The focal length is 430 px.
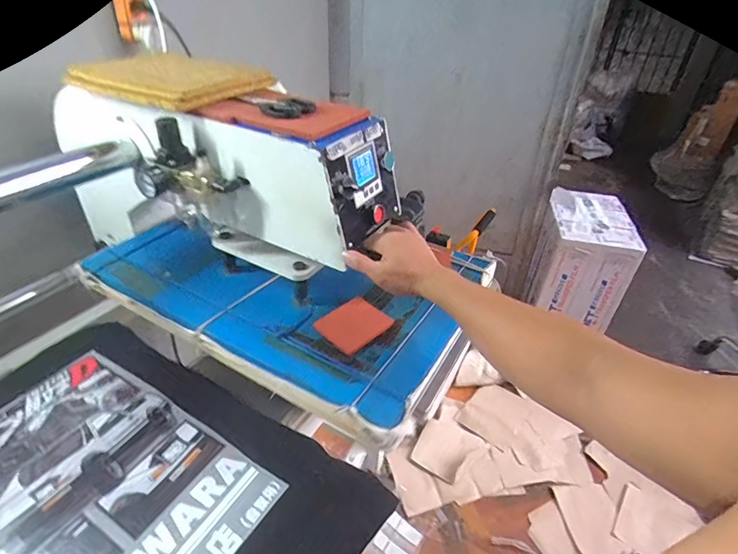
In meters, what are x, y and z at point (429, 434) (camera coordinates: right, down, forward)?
(0.244, 0.637, 1.741)

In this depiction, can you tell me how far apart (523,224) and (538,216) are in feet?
0.25

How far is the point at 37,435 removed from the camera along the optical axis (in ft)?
2.03

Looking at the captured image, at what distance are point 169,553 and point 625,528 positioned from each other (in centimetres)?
154.8

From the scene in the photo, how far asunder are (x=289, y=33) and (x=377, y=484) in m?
1.52

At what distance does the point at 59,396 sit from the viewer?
2.214 ft

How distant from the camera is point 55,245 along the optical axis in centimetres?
87.0

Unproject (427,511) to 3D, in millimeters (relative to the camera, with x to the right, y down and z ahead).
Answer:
(200, 806, 1477)

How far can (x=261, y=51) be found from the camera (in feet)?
5.24

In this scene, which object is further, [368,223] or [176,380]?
[176,380]

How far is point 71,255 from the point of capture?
89.0cm

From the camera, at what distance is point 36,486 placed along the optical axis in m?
0.56

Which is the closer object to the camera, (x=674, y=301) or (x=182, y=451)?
(x=182, y=451)

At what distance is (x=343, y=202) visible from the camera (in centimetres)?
55.4

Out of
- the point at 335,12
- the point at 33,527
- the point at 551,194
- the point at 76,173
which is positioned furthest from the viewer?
the point at 551,194

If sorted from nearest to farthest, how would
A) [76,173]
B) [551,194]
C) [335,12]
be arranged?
[76,173]
[335,12]
[551,194]

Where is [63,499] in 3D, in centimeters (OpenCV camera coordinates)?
(-39.3, 28.6, 55.3)

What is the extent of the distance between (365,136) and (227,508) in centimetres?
52.2

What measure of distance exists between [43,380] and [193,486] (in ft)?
1.14

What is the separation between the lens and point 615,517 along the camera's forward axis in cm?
148.4

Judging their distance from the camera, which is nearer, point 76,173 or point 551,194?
point 76,173

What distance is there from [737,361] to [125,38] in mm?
2959

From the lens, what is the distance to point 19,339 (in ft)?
2.72
